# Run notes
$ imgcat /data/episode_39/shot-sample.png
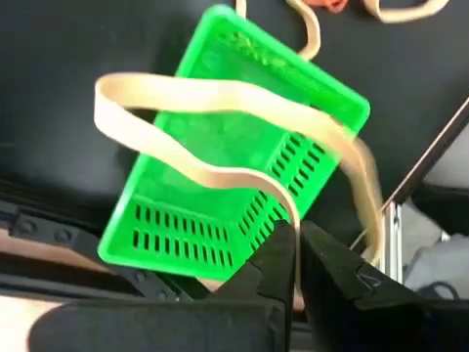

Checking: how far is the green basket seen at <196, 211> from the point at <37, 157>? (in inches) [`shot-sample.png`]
roughly 4.4 in
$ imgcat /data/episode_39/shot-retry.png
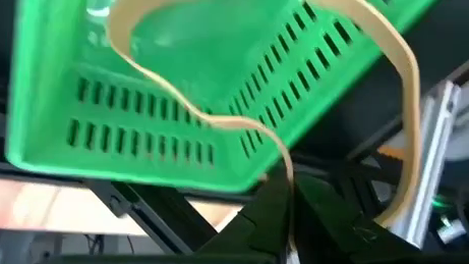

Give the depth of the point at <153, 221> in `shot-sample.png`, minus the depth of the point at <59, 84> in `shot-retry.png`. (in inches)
2.8 in
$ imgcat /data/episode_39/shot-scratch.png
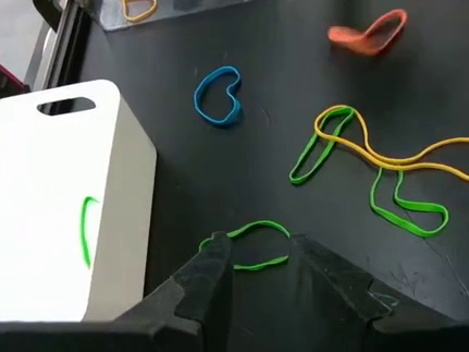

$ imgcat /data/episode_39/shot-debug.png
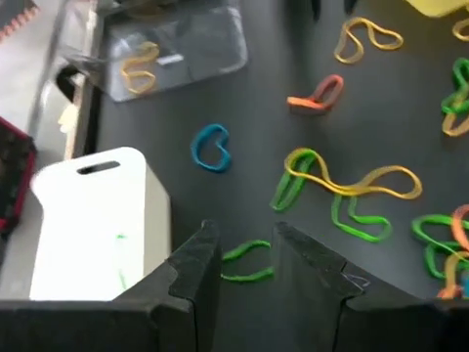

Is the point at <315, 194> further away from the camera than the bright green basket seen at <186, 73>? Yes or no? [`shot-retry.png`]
no
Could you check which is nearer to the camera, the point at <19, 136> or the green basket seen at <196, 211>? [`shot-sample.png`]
the point at <19, 136>
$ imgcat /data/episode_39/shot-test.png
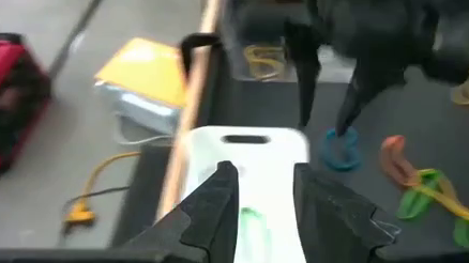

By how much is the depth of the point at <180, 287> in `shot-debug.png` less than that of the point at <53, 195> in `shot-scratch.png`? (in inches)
10.8 in
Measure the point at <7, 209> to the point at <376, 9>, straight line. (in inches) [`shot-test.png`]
roughly 63.1 in
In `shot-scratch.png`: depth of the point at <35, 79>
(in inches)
roughly 70.0 in
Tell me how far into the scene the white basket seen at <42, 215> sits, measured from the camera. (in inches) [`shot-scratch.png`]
roughly 12.8 in
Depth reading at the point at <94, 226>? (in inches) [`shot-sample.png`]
roughly 8.7 in
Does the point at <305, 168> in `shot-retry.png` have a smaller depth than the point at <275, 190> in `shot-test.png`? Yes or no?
yes
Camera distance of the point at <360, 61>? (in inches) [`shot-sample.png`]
roughly 9.4 in
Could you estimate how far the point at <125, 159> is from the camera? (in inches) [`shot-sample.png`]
roughly 8.9 in
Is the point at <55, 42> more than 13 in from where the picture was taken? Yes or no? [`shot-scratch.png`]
yes
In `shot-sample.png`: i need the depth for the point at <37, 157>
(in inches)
roughly 8.3 in
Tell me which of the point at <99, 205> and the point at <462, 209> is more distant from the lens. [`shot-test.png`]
the point at <99, 205>
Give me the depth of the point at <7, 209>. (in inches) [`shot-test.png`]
roughly 55.5 in
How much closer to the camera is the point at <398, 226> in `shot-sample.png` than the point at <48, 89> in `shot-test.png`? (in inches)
54.9 in
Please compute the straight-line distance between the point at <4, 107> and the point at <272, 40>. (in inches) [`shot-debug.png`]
roughly 84.7 in
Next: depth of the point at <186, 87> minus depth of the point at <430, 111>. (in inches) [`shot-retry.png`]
roughly -1.8 in
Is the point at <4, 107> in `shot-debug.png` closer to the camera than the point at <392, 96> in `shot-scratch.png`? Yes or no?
no
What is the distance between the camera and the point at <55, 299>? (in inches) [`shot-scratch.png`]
roughly 11.7 in
